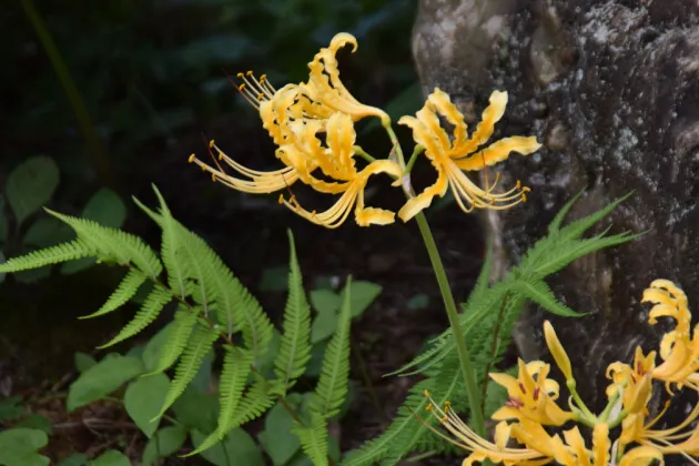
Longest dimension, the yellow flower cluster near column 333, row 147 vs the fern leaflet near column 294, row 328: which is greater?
The yellow flower cluster
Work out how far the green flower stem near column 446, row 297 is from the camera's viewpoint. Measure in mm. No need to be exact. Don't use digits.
Eight hundred forty-four millimetres
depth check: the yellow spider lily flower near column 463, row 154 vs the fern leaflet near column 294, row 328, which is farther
The fern leaflet
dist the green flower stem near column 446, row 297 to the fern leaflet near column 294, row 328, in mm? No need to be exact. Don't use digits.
Two hundred fifteen millimetres
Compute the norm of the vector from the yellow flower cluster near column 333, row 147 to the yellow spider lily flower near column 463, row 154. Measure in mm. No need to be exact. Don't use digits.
Seventy millimetres
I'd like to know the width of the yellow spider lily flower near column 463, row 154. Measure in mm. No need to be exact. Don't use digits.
Eighty-three millimetres
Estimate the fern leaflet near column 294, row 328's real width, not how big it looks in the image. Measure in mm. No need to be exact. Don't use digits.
Eighteen millimetres
